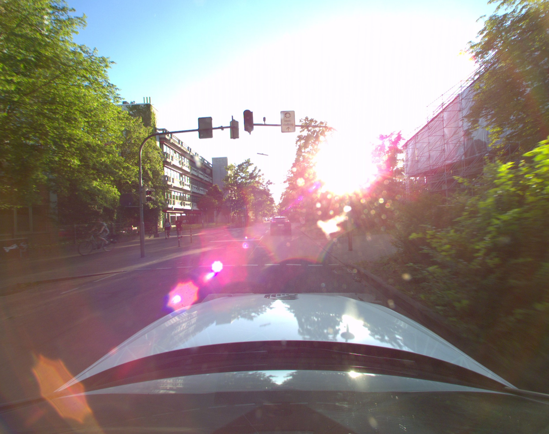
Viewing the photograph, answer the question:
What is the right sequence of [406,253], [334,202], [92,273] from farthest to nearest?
[334,202], [92,273], [406,253]

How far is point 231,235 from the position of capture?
1879cm

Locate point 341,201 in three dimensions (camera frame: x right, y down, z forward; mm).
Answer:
(5223, -1208, 17047)

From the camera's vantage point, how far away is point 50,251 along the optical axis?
998 centimetres

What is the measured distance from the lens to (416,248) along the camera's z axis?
168 inches

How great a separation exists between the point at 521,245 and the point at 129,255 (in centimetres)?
1181

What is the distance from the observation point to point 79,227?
43.0 ft

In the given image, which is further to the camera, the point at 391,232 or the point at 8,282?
the point at 8,282

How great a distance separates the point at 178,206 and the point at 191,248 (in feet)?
111

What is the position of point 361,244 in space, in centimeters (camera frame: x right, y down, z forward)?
(410, 138, 1010)

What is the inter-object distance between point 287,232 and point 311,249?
7484 millimetres

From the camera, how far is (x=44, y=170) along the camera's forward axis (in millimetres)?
6348

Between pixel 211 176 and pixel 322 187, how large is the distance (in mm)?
50630

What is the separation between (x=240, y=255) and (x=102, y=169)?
6557mm

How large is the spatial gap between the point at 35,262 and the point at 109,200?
3.97 metres

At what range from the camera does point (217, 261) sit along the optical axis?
7.39 meters

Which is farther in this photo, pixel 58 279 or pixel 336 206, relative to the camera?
pixel 336 206

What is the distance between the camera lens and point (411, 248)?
4.58 meters

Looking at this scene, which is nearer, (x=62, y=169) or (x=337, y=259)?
(x=337, y=259)

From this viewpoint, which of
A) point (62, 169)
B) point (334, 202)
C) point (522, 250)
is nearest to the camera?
point (522, 250)

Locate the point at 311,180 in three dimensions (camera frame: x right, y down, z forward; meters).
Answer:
(4.14, -4.37, 26.09)

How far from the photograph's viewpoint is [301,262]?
6.88m

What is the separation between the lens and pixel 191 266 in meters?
6.82
